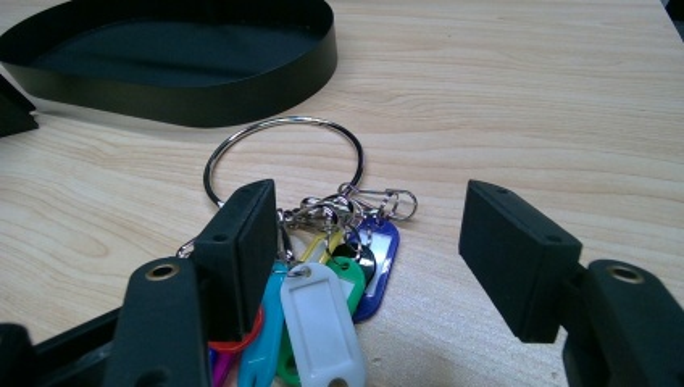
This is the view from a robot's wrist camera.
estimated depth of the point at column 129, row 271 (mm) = 157
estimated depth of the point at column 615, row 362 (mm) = 52
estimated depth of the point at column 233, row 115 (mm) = 218
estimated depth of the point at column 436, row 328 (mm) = 128
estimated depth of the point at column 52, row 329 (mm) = 141
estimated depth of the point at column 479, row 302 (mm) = 133
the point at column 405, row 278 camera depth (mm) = 143
